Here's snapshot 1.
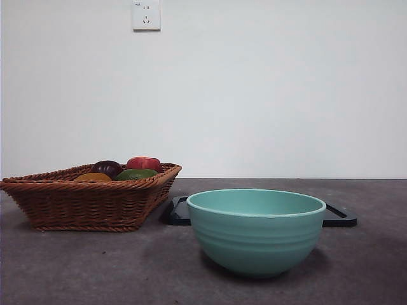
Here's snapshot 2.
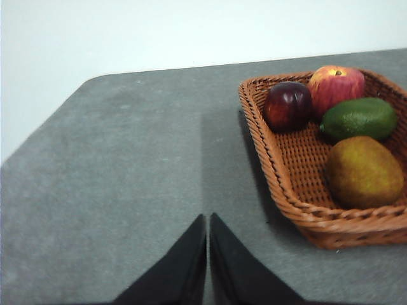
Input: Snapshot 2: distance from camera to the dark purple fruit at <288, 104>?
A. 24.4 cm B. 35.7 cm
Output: B
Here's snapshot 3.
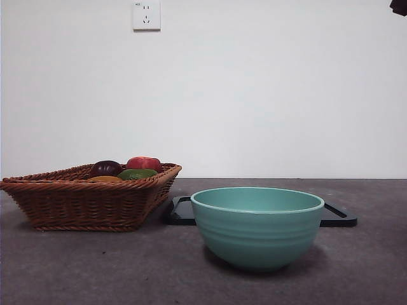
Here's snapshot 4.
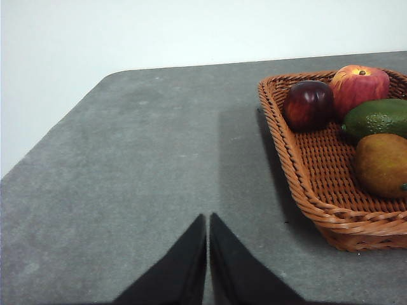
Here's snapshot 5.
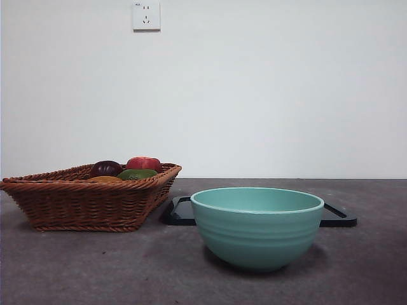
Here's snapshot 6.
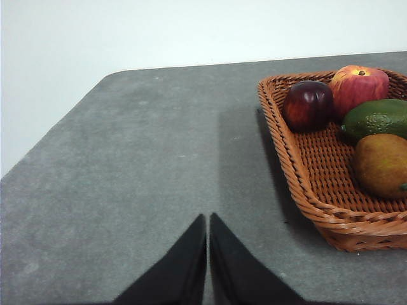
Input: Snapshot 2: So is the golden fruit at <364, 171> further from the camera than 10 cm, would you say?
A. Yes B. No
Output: A
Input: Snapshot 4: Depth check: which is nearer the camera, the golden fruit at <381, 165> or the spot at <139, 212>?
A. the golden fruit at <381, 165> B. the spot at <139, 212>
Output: A
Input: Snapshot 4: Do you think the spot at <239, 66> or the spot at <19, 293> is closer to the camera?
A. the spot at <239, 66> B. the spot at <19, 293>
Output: B
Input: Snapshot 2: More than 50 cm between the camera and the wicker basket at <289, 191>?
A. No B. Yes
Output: A
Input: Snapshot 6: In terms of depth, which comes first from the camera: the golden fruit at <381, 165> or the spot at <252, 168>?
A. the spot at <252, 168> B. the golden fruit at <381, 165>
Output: B
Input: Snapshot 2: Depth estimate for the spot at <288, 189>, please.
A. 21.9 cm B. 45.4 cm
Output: A
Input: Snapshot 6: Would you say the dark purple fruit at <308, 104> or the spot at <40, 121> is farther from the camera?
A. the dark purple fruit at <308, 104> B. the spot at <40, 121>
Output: B
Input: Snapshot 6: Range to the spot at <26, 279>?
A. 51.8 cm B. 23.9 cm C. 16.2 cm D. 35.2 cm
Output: B
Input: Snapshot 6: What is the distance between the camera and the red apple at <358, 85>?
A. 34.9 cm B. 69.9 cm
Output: A
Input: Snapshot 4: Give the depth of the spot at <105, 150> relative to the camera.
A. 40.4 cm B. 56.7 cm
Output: A
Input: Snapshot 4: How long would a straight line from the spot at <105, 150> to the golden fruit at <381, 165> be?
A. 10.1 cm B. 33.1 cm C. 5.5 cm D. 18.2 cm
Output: B
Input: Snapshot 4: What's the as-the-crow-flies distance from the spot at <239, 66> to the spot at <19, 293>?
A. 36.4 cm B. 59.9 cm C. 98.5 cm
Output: B
